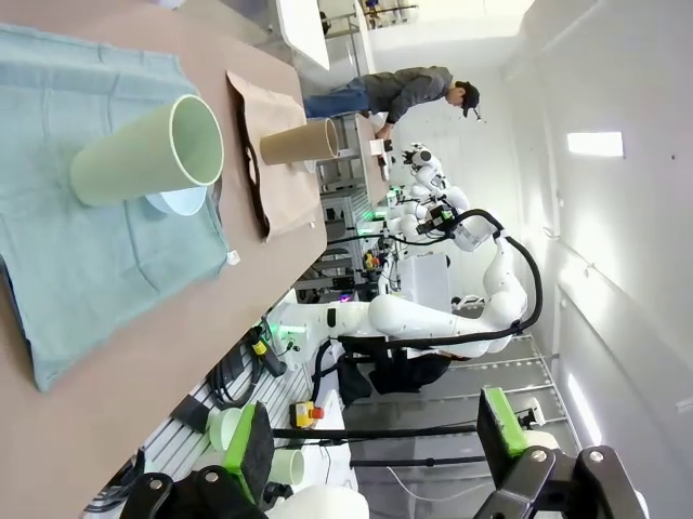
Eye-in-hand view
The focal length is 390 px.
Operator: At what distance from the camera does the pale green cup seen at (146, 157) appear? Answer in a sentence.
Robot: Relative to the camera, the pale green cup seen at (146, 157) sits at a depth of 30.2 centimeters.
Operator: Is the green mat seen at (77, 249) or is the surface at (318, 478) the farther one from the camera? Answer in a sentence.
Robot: Of the two, the green mat seen at (77, 249) and the surface at (318, 478), the farther is the surface at (318, 478).
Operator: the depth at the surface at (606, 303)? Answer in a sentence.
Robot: In this image, the depth of the surface at (606, 303) is roughly 293.7 centimeters.
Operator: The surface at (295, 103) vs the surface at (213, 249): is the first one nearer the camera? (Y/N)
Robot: N.
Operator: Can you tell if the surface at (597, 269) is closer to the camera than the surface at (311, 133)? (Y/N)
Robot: N.
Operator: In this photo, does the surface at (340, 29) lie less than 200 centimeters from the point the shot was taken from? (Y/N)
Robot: N.
